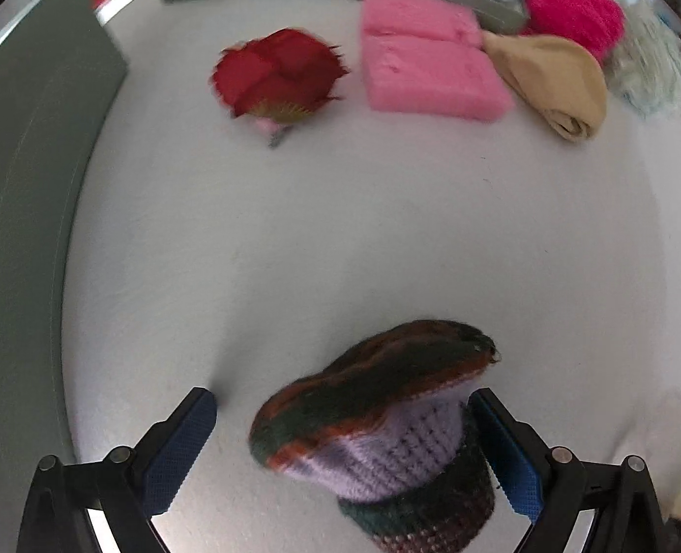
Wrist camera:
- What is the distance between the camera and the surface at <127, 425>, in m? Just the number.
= 0.105
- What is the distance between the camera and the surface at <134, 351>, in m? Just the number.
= 0.112
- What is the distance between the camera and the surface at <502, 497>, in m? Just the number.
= 0.109
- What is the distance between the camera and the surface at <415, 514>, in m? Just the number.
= 0.068
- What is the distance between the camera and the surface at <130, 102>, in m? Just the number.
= 0.132
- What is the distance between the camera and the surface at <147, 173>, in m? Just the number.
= 0.125
